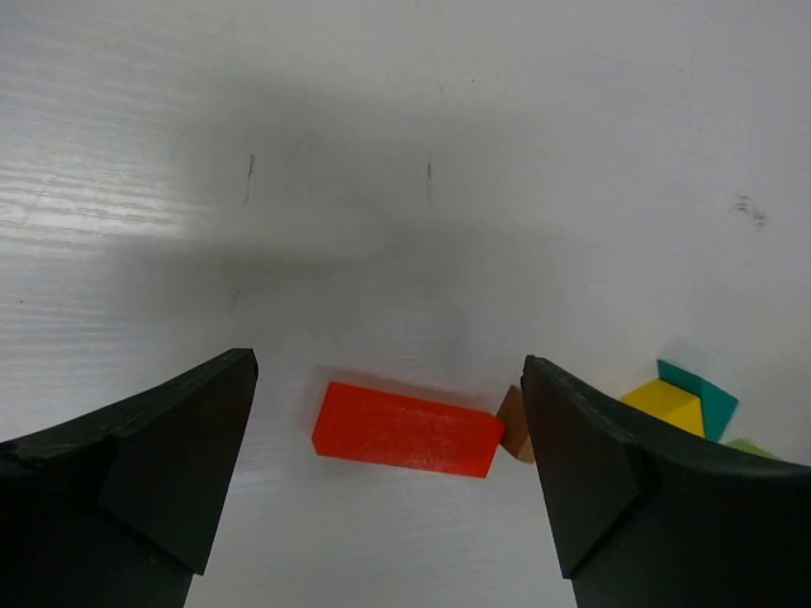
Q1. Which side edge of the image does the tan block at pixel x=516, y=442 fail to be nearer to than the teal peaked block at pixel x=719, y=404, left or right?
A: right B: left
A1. A

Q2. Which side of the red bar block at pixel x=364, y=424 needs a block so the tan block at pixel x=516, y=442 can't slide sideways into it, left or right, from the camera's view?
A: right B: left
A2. A

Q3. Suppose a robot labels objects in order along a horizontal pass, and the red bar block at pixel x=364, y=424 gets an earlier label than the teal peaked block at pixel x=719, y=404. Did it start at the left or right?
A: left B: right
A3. A

